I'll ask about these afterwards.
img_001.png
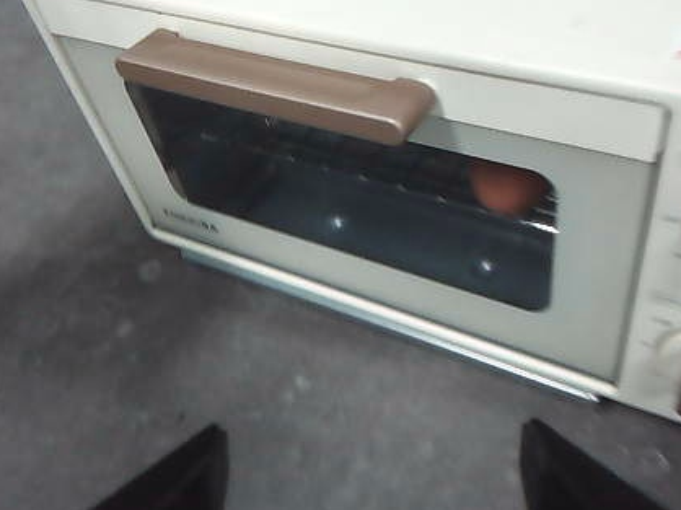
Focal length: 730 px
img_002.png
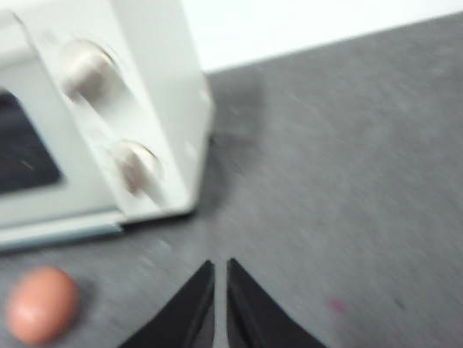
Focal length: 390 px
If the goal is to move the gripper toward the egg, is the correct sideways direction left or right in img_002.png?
Left
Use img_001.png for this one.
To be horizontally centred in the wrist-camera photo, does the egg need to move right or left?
Left
